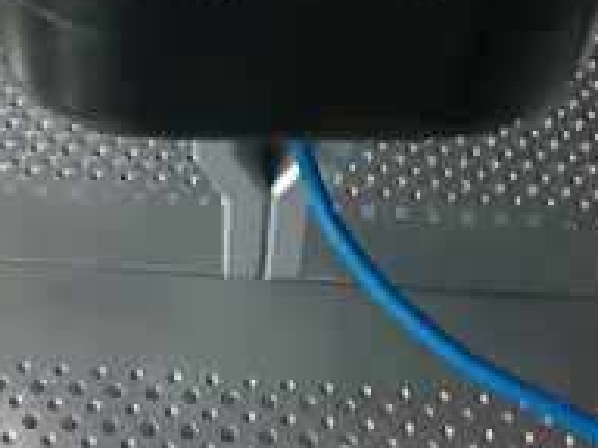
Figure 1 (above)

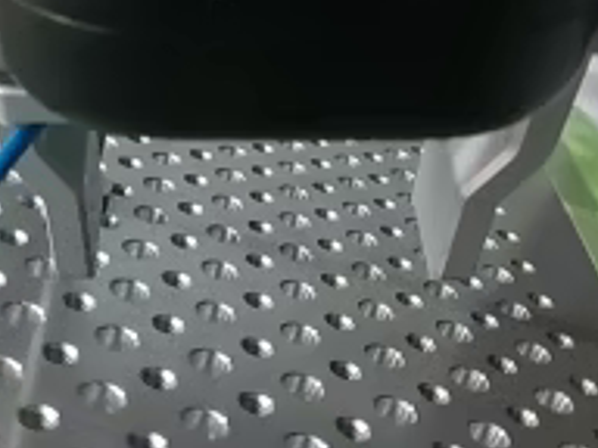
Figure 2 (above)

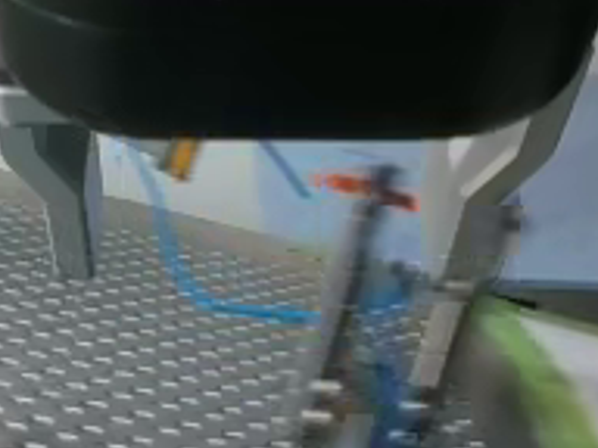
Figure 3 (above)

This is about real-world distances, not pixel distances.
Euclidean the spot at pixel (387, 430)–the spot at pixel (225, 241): 43.5 centimeters
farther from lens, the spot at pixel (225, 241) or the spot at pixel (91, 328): the spot at pixel (225, 241)
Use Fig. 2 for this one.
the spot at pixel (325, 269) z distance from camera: 24.8 centimeters
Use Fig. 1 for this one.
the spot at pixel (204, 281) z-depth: 53.4 centimeters
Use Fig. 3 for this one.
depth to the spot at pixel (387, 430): 20.3 centimeters
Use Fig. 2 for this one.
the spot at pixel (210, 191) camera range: 27.0 centimeters
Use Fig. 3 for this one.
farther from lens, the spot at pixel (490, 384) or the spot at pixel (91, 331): the spot at pixel (490, 384)
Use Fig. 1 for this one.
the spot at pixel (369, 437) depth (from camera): 48.6 centimeters
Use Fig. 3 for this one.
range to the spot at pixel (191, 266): 57.1 centimeters
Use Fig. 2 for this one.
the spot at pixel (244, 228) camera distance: 25.5 centimeters
